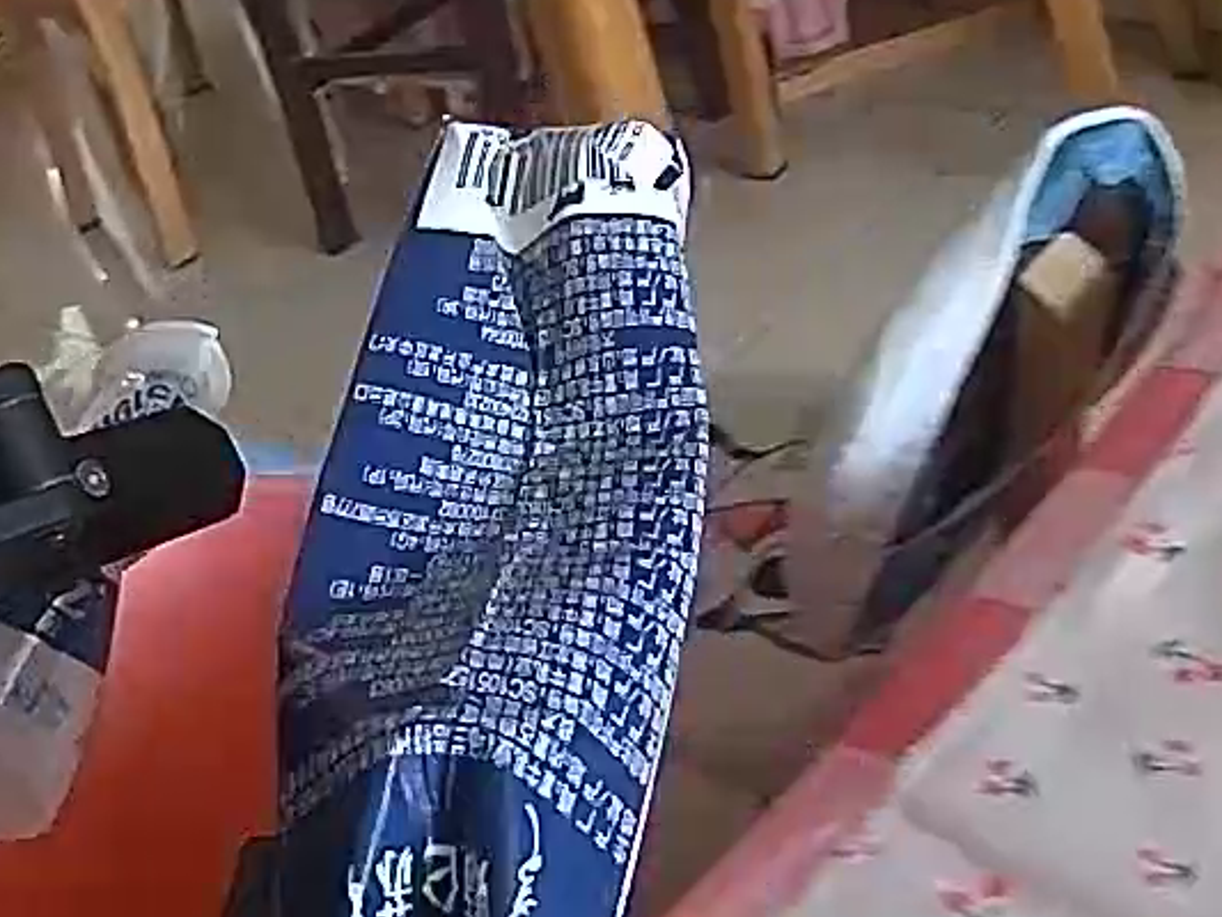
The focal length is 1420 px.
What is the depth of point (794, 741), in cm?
55.5
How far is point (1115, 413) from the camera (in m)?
0.367
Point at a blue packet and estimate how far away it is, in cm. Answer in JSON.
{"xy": [510, 496], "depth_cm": 11.9}
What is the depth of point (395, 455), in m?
0.127
